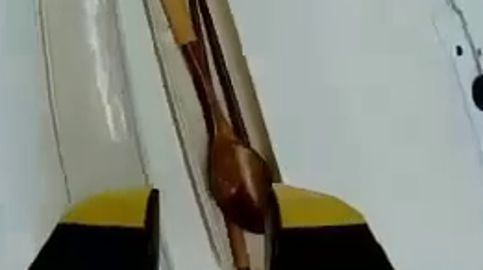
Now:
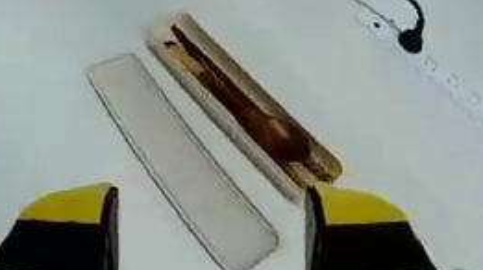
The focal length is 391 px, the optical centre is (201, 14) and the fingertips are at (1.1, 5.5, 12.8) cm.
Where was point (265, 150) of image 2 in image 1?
[215, 198]
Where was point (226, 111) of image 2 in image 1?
[195, 110]
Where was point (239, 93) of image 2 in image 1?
[221, 93]
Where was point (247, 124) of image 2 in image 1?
[210, 144]
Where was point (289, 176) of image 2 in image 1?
[228, 238]
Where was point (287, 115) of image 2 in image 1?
[268, 147]
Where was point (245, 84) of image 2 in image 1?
[237, 79]
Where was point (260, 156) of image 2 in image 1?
[206, 199]
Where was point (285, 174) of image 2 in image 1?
[225, 234]
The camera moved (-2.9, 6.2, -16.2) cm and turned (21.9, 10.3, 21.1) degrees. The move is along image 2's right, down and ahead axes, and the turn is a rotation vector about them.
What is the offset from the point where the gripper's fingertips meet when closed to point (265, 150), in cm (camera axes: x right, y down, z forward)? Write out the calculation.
Same point in image 1: (215, 198)
Lens distortion: large, but it mostly cancels out here
With the camera's turn undone = (215, 198) rotated by (-21.9, -10.3, -21.1) degrees = (258, 417)
Parallax in y = 417 - 150 = 267 px
Pixels from centre = 417 - 14 = 403 px
Depth = (focal length * move down - pixels from centre * move ahead) / parallax = (391 * 6.2 - 403 * (-16.2)) / 267 = (2424.2 - (-6528.6)) / 267 = 8952.8 / 267 = 33.5 cm
Right of the camera ≈ 5.8 cm
Down from the camera ≈ 12.4 cm
Offset = (right, down, depth) - fingertips = (5.8, 12.4, 33.5) - (1.1, 5.5, 12.8) = (4.7, 6.9, 20.7) cm
Is that point where the fingertips would close? no
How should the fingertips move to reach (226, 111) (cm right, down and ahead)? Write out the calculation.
Same point in image 1: (195, 110)
Lens distortion: small
With the camera's turn undone = (195, 110) rotated by (-21.9, -10.3, -21.1) degrees = (191, 303)
Parallax in y = 303 - 111 = 192 px
Pixels from centre = 303 - 14 = 289 px
Depth = (focal length * move down - pixels from centre * move ahead) / parallax = (391 * 6.2 - 289 * (-16.2)) / 192 = (2424.2 - (-4681.8)) / 192 = 7106 / 192 = 37.0 cm
Right of the camera ≈ 2.5 cm
Down from the camera ≈ 9.5 cm
Offset = (right, down, depth) - fingertips = (2.5, 9.5, 37.0) - (1.1, 5.5, 12.8) = (1.4, 4.0, 24.2) cm
Is that point where the fingertips would close? no
